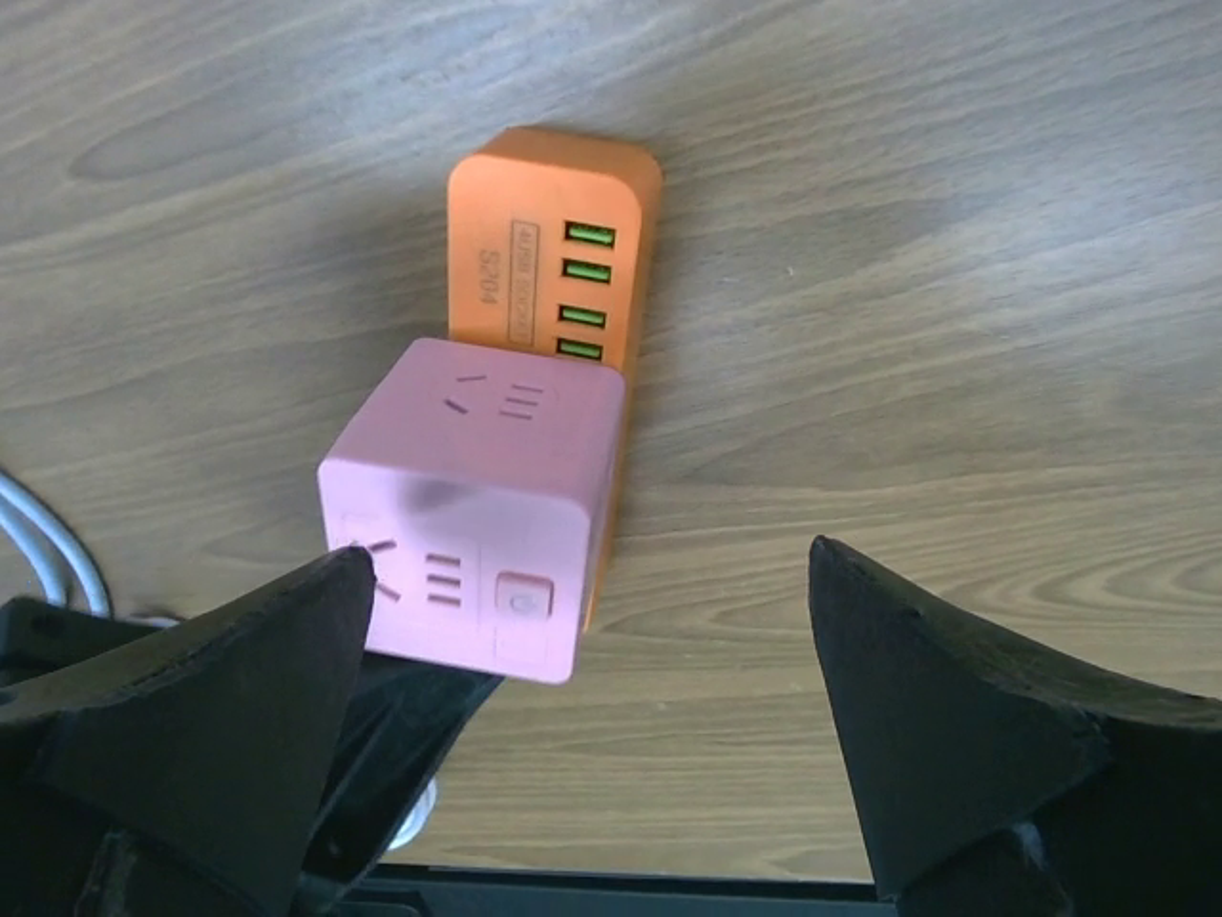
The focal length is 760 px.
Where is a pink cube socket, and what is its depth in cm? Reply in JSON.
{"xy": [472, 469], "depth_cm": 15.8}
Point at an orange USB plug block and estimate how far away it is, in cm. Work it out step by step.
Location: (554, 209)
Edges: (532, 351), (563, 132)
Size in the image = sqrt((563 - 532)^2 + (351 - 132)^2) = 221 px
Physical size: about 5.7 cm
Distance = focal length * physical size / size in the image = 760 * 5.7 / 221 = 19.6 cm
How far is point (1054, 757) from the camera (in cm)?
6.6
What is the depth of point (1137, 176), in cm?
18.0
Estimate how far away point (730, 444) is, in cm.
24.3
